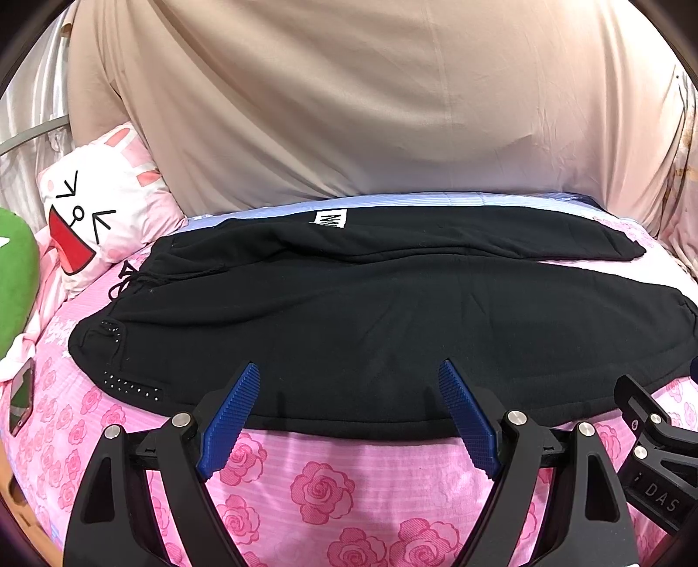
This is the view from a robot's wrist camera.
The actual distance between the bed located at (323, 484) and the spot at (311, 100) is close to 478 mm.
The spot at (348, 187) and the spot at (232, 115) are 275 mm apart.
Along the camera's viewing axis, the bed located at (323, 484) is 125 mm out.
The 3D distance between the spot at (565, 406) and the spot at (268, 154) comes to 561 mm.
